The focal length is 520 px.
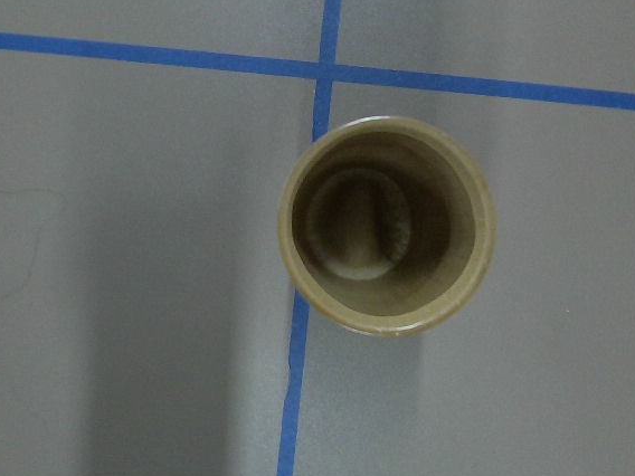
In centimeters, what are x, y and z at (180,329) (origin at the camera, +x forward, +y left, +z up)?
(32.4, 8.6, -5.7)

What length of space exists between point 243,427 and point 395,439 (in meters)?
0.097

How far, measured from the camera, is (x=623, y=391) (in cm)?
32.9

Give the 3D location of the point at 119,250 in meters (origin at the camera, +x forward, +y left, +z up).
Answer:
(0.321, 0.124, -0.008)

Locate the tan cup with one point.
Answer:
(388, 226)

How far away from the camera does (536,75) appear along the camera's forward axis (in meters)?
0.319

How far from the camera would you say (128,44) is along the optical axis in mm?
316

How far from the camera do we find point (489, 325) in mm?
326

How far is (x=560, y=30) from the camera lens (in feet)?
1.043

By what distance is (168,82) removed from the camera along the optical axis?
317 millimetres

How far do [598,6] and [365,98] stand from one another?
154mm

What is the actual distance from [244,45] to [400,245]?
15.5cm

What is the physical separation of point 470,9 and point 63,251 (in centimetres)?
29.3

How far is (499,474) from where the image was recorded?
1.083 feet

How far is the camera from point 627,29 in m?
0.318
